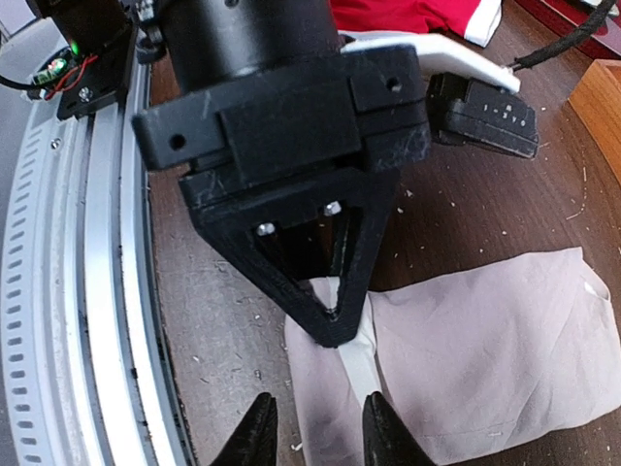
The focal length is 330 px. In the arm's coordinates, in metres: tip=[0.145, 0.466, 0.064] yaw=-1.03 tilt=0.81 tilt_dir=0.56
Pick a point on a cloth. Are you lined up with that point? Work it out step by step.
Cloth: pixel (499, 354)
Going straight down, the gripper lands at: (323, 394)
Error right in the picture ≈ 0.089 m
Error up in the picture ≈ 0.011 m
Picture right, in the arm's axes = (cos(yaw), sin(yaw)) = (cos(-1.03), sin(-1.03)) = (0.515, -0.857)
Picture up, in the arm's axes = (-sin(yaw), cos(yaw)) = (0.857, 0.515)
Move = error right × picture right + error up × picture up = 0.089 × (0.515, -0.857) + 0.011 × (0.857, 0.515) = (0.055, -0.071) m
Goal = tip + move = (0.145, 0.466) + (0.055, -0.071) = (0.200, 0.395) m
Distance to move = √(0.055² + (-0.071)²) = 0.090 m
Lined up (within 0.02 m)? 0.090 ≥ 0.02, so no
